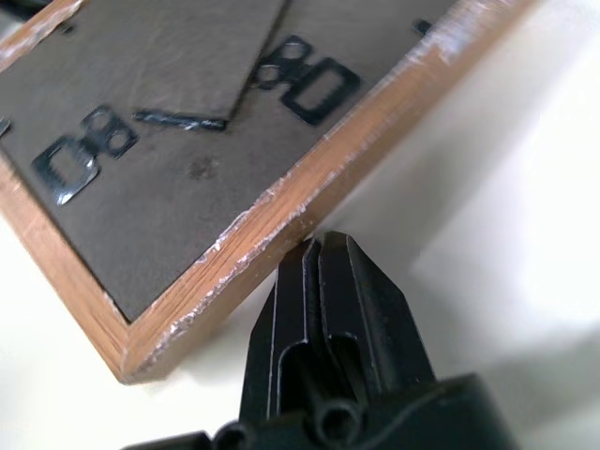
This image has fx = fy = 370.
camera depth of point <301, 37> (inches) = 4.3
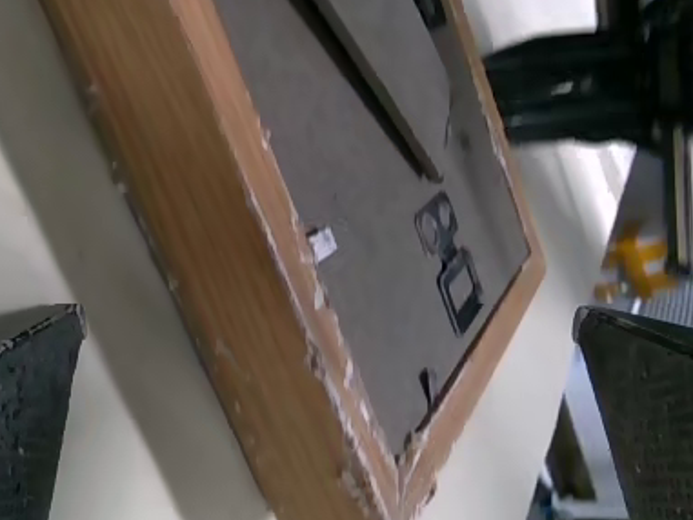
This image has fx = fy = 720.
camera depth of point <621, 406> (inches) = 3.8
